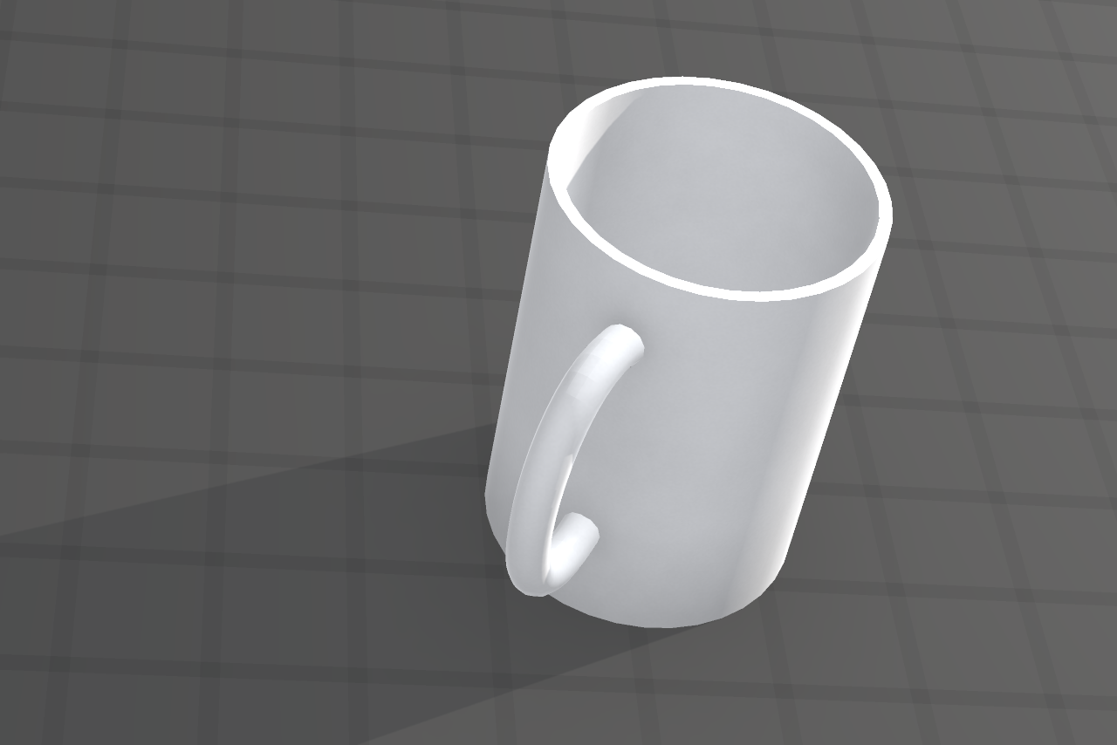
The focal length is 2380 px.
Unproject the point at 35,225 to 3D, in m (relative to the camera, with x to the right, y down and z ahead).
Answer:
(-0.142, -0.040, 0.645)

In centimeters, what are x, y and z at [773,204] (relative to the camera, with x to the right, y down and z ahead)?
(5.2, -4.0, 57.2)

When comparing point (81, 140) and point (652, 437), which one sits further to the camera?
point (81, 140)

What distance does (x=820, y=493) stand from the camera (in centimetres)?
61.6

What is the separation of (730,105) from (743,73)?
0.190 m

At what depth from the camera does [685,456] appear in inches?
21.01

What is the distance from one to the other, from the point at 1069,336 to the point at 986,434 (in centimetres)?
5.4

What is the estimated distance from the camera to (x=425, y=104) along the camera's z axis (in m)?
0.710

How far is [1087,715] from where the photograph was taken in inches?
22.64

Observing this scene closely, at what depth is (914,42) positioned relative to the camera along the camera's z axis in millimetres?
774

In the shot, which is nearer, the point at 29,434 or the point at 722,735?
the point at 722,735

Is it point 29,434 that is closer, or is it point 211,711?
point 211,711

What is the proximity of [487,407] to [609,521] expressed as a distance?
79 millimetres

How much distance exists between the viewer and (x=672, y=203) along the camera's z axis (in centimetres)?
58.0

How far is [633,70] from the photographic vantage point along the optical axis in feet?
2.424

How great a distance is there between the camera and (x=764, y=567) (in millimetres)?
577

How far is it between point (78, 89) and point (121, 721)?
23.0 centimetres

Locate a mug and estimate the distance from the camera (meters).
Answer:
(678, 351), 0.513 meters
